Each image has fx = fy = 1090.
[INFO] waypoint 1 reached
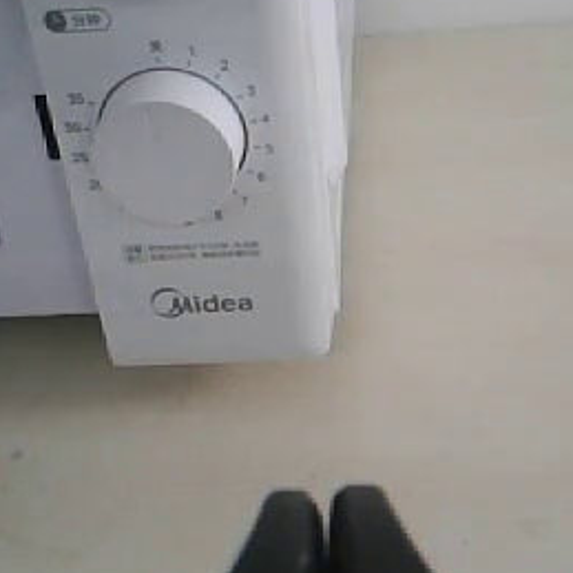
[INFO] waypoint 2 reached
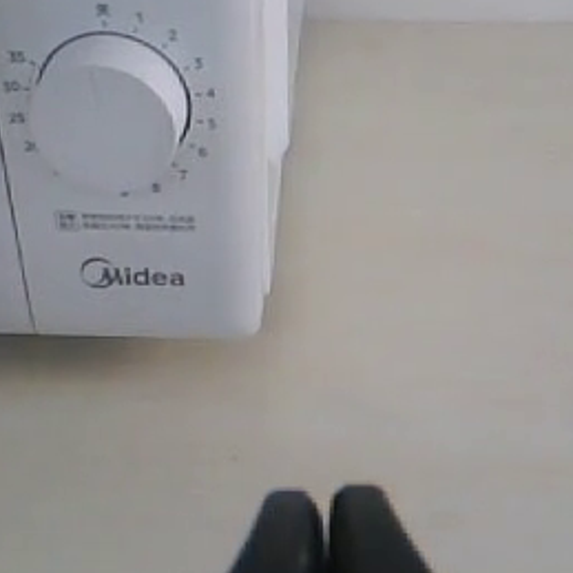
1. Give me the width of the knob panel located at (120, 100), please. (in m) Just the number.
0.044
